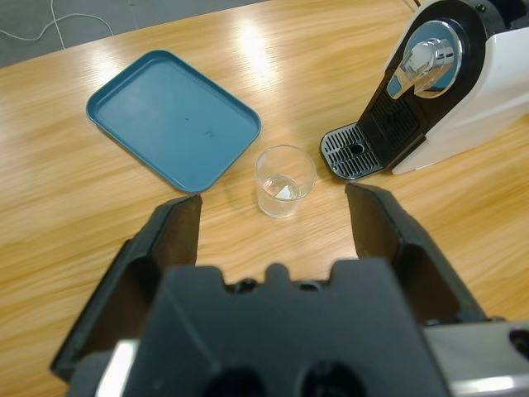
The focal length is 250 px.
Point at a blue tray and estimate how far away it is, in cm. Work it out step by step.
Position in the image: (184, 126)
Opposite edges: (140, 160), (204, 76)
Size in pixels = √((204 - 140)² + (160 - 76)²) = 106 px
True size ≈ 17.4 cm
Depth = focal length × true size / size in pixels = 250 × 17.4 / 106 = 41.0 cm
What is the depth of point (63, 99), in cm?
38.1
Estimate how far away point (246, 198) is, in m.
0.355
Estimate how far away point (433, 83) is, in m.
0.231
